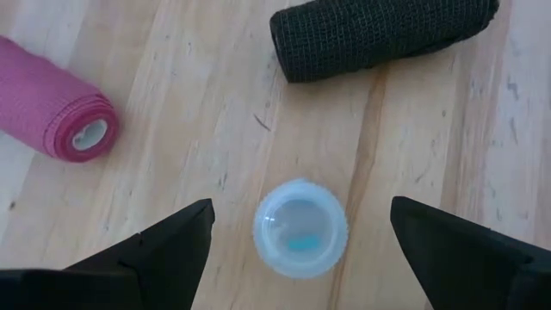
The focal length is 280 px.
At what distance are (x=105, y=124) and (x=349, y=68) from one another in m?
0.132

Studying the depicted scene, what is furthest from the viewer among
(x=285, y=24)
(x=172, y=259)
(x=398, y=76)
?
(x=398, y=76)

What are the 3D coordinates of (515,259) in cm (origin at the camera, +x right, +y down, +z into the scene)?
(5.1, 2.2, 5.9)

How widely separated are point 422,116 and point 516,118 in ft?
0.163

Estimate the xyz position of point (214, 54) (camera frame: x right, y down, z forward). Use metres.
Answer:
(-0.037, -0.061, 0.165)

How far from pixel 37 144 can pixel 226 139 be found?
8.8 cm

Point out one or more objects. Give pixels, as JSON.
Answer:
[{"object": "small white bottle", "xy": [300, 228]}]

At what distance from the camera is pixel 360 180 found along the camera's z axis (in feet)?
0.482

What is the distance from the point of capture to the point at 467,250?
70 mm

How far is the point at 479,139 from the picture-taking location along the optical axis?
14.7cm

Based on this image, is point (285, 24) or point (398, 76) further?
point (398, 76)

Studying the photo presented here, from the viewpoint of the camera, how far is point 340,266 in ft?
0.462

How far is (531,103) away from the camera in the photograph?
0.486ft

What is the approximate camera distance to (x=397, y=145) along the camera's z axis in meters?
0.149

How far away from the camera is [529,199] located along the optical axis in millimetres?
140

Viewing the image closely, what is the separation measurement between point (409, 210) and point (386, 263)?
0.193 feet

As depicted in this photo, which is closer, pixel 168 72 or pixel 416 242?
pixel 416 242

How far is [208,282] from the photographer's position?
0.143m
